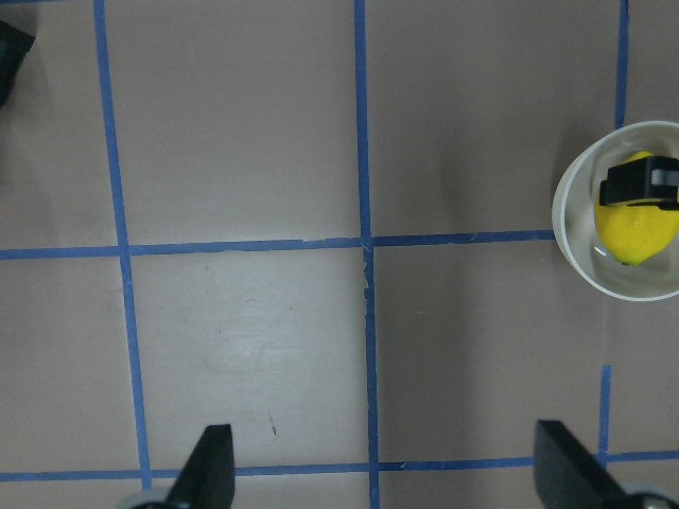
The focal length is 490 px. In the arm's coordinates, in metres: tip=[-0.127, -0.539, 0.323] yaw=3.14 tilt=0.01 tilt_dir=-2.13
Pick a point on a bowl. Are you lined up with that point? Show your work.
Bowl: pixel (654, 280)
Going straight down, the gripper lands at: (355, 280)
Gap right in the picture ≈ 0.267 m
Gap up in the picture ≈ 0.000 m
Picture right, in the arm's axes = (cos(yaw), sin(yaw)) = (cos(3.14), sin(3.14)) = (-1.000, 0.002)
Picture up, in the arm's axes = (-sin(yaw), cos(yaw)) = (-0.002, -1.000)
Move = gap right * picture right + gap up * picture up = 0.267 * (-1.000, 0.002) + 0.000 * (-0.002, -1.000) = (-0.267, 0.001) m
New position = tip + move = (-0.127, -0.539) + (-0.267, 0.001) = (-0.394, -0.538) m
Length of the move = sqrt((-0.267)^2 + 0.001^2) = 0.267 m
Lined up (within 0.02 m)? 0.267 >= 0.02, so no
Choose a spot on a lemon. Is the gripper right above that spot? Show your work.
Lemon: pixel (634, 233)
Going straight down, the gripper lands at: (355, 280)
Gap right in the picture ≈ 0.239 m
Gap up in the picture ≈ 0.044 m
Picture right, in the arm's axes = (cos(yaw), sin(yaw)) = (cos(3.14), sin(3.14)) = (-1.000, 0.002)
Picture up, in the arm's axes = (-sin(yaw), cos(yaw)) = (-0.002, -1.000)
Move = gap right * picture right + gap up * picture up = 0.239 * (-1.000, 0.002) + 0.044 * (-0.002, -1.000) = (-0.239, -0.044) m
New position = tip + move = (-0.127, -0.539) + (-0.239, -0.044) = (-0.366, -0.583) m
Length of the move = sqrt((-0.239)^2 + (-0.044)^2) = 0.243 m
Lined up (within 0.02 m)? 0.243 >= 0.02, so no
